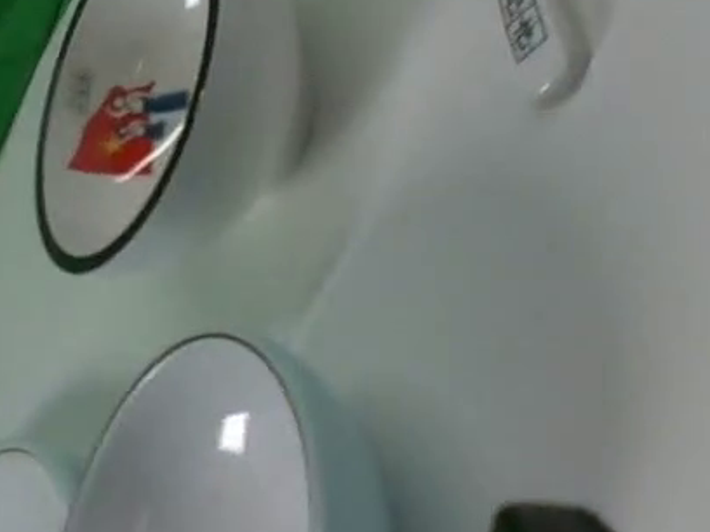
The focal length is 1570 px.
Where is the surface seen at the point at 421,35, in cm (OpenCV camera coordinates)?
(1.8, -6.3, 43.5)

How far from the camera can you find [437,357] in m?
0.39

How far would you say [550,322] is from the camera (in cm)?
36.2

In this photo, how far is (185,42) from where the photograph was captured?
1.597 feet

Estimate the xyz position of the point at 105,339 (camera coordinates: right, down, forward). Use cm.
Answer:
(-8.7, 2.6, 55.3)

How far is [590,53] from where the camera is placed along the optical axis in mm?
373

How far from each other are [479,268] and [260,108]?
2.91 inches

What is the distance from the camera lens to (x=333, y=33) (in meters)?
0.48

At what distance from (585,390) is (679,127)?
2.30 inches

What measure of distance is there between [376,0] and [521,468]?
0.531ft

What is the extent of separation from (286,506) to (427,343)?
2.30 inches

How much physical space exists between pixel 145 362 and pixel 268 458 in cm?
11.9

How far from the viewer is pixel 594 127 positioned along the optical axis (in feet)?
1.20

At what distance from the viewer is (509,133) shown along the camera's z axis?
39.2cm

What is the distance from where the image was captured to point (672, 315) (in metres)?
0.33

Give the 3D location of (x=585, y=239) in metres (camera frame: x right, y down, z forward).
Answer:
(0.050, -0.006, 0.360)

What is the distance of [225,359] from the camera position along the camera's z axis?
0.40m
